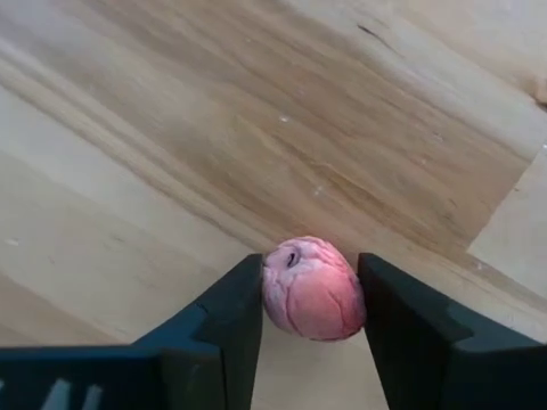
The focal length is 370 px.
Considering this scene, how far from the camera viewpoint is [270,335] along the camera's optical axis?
12.0 cm

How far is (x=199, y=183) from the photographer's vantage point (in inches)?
4.32

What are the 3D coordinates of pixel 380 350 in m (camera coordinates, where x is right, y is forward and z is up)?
(0.025, 0.087, -0.034)

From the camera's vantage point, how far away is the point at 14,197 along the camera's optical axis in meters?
0.111

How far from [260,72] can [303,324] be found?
69 mm

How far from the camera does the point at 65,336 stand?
0.120 metres

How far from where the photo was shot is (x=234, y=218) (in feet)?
0.366

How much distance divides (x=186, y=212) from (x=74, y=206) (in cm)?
3.4

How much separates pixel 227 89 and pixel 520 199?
3.64 inches

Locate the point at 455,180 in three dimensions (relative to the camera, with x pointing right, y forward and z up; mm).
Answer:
(54, 108, 7)

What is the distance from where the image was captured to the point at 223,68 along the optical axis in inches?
4.06

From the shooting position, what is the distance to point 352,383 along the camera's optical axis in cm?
12.2

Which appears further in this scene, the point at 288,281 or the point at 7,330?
the point at 7,330

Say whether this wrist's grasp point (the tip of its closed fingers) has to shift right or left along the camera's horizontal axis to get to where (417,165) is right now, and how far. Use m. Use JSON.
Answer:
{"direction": "right", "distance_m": 0.030}

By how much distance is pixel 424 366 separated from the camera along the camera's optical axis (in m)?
0.066

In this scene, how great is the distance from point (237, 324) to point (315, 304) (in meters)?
0.033

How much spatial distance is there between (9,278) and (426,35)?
14.4cm

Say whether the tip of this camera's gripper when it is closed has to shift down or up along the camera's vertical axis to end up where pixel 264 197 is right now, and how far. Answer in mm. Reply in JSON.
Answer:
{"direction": "up", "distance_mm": 21}

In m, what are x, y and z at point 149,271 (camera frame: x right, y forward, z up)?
(-0.038, 0.115, -0.021)

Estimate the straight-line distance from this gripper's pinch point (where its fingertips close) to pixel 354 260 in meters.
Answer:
0.014

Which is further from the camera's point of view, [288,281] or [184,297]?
[184,297]

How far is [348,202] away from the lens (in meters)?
0.110

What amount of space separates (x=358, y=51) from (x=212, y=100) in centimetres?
4.3

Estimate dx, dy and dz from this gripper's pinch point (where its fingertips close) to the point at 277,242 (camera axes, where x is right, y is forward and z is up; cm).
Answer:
(-1.1, 0.4, 0.8)
